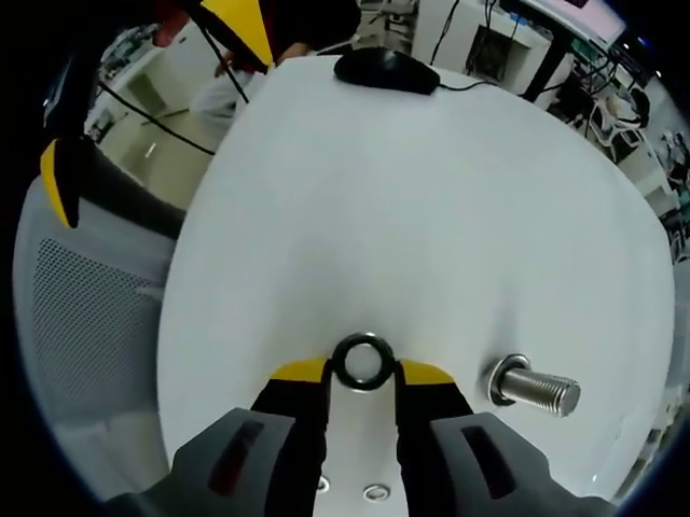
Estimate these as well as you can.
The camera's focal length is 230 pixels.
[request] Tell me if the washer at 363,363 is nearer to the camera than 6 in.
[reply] yes
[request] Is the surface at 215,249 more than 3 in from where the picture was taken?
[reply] yes
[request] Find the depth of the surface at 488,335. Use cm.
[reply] 12.4 cm
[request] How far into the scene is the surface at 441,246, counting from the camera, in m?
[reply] 0.139 m
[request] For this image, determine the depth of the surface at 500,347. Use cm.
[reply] 12.1 cm
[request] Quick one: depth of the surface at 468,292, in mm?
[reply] 131 mm
